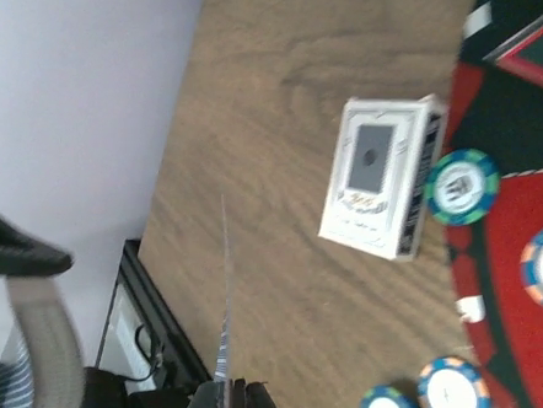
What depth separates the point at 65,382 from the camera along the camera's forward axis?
15.4 centimetres

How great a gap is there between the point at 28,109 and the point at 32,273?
45.6 cm

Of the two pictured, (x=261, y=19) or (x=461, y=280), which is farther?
(x=261, y=19)

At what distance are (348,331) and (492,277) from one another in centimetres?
10.7

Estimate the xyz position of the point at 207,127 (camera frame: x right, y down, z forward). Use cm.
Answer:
(-7.0, -8.2, 51.6)

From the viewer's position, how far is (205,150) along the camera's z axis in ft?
1.685

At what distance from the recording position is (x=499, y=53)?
254mm

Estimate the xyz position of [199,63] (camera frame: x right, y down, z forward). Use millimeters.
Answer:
(-82, -157, 544)

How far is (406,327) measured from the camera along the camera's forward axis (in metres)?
0.287

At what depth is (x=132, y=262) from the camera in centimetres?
66.1

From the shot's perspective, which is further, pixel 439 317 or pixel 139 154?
pixel 139 154

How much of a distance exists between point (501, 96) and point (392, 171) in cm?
6.5

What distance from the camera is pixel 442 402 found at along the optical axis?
0.260m

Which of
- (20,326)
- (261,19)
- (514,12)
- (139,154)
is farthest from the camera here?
(139,154)

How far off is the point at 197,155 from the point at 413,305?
1.033ft

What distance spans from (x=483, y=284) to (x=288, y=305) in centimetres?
16.2

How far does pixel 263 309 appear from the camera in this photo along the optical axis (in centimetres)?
40.4

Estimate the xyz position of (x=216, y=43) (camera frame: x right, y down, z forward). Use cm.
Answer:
(-5.9, -16.9, 51.5)

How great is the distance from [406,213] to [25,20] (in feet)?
1.556

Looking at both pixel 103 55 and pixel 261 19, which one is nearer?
pixel 261 19

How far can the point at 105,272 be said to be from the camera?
0.702 metres

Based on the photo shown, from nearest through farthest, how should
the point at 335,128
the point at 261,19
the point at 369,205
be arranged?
the point at 369,205, the point at 335,128, the point at 261,19

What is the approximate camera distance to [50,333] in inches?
5.92
